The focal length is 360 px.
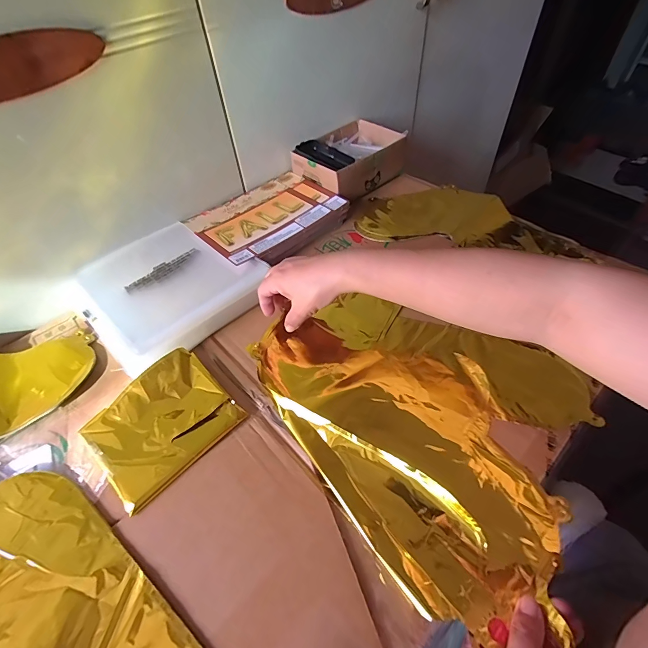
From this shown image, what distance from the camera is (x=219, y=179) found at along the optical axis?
61.5 cm

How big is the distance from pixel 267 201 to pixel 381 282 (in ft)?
1.179

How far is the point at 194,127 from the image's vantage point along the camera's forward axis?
0.537 m

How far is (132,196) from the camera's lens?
1.750ft

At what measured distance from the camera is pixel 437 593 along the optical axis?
0.293 m

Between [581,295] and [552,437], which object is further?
[552,437]

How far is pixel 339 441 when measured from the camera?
1.194 feet

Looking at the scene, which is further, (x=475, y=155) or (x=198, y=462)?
(x=475, y=155)

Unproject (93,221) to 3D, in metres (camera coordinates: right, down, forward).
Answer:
(-0.327, -0.145, 0.505)

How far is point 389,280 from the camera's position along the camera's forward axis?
1.165 ft

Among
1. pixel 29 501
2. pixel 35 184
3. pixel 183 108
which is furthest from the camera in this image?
pixel 183 108

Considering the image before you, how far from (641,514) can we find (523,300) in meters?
0.766

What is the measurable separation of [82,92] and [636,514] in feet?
3.921

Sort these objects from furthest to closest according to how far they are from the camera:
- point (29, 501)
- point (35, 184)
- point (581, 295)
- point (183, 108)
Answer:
point (183, 108) > point (35, 184) > point (29, 501) > point (581, 295)

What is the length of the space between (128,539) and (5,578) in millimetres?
101

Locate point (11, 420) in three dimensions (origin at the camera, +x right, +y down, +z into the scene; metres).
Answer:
(-0.358, 0.111, 0.409)

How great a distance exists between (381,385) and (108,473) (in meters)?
0.303

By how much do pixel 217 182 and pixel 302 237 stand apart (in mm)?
189

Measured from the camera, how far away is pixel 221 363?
453mm

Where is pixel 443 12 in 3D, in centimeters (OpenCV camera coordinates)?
(24.2, -62.9, 72.1)

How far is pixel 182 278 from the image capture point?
52.0cm

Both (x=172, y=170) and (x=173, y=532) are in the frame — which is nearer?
(x=173, y=532)

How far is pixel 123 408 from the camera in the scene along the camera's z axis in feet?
1.314
